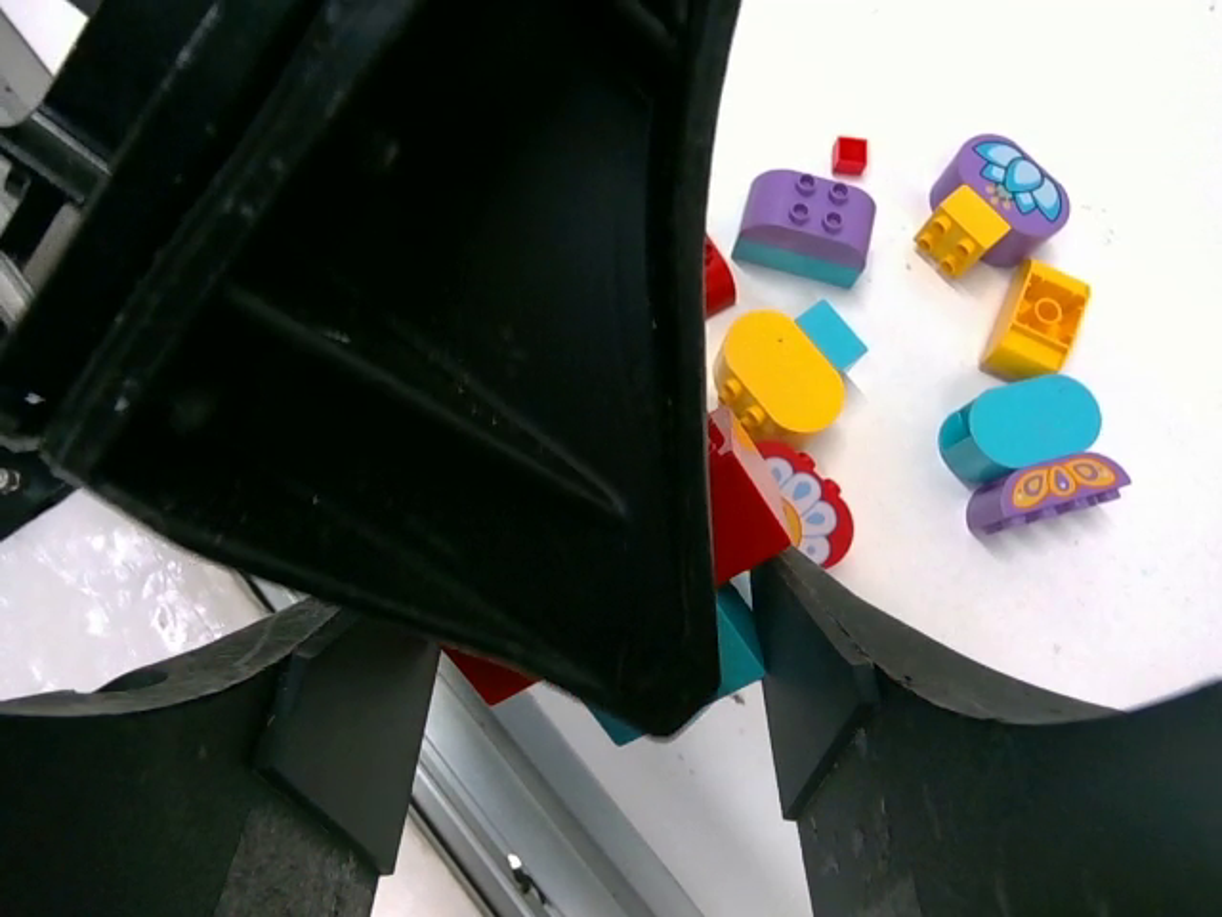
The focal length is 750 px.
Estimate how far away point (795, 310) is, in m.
0.376
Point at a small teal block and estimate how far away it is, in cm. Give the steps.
Position in the image: (821, 323)
Opposite edges: (810, 309), (855, 362)
Size in pixels = √((855 - 810)² + (362 - 309)²) = 70 px
Actual size ≈ 3.1 cm
Distance from the camera = focal length × actual size / size in pixels = 750 × 3.1 / 70 = 33.2 cm
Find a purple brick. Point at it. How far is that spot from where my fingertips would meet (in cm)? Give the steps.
Where the fingertips would meet: pixel (598, 549), depth ≈ 14.9 cm
Purple brick: pixel (995, 167), depth ≈ 36.7 cm
Forward = object depth - fingertip depth = 36.7 - 14.9 = 21.8 cm
Right of the fingertips ≈ 18.8 cm
Down from the fingertips ≈ -16.0 cm
Total distance = √(forward² + right² + down²) = √(21.8² + 18.8² + (-16.0)²) = 32.9 cm
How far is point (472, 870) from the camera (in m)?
0.311
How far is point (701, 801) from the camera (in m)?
0.317
